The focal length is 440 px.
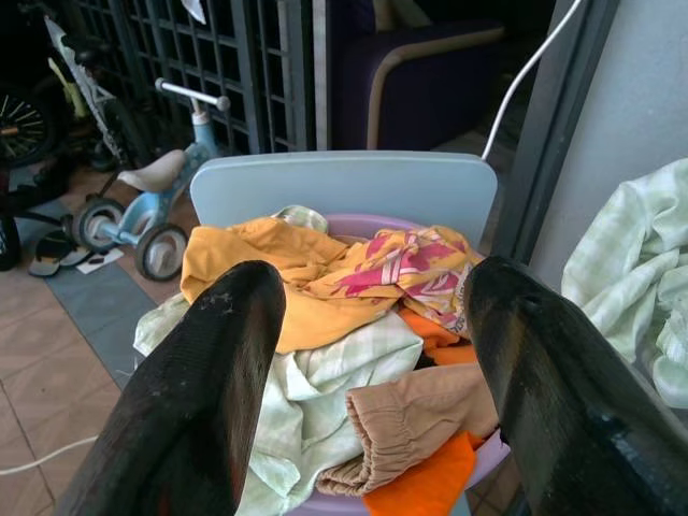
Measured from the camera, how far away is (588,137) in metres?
0.837

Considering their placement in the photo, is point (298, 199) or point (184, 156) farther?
point (184, 156)

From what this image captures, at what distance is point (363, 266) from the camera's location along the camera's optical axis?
392 millimetres

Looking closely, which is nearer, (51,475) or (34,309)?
(51,475)

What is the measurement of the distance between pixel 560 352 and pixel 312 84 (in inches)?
54.65

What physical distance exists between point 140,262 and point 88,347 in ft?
0.817

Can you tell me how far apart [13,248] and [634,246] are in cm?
156.6

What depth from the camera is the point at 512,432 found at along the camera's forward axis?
81 millimetres

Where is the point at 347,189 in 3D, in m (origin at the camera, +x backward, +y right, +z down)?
(-0.555, -0.001, -0.084)

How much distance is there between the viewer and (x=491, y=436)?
32.4 centimetres

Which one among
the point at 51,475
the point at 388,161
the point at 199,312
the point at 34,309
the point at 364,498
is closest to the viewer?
the point at 199,312

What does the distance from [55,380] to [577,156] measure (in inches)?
49.82

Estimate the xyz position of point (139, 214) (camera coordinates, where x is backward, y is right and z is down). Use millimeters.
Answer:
(-1340, -644, -127)

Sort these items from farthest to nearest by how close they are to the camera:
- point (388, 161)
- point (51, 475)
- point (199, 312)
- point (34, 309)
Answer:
point (34, 309)
point (51, 475)
point (388, 161)
point (199, 312)

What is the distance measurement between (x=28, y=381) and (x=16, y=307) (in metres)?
0.272

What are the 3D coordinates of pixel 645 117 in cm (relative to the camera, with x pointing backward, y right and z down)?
(-76.2, 52.1, -24.2)

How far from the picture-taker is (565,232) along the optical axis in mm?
930

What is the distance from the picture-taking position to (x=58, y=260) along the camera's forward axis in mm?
1311

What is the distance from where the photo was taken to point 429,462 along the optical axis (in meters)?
0.297

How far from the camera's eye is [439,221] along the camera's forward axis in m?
0.582

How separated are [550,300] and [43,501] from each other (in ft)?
3.604

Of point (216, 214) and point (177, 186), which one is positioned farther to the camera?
point (177, 186)

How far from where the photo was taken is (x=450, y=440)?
1.024ft
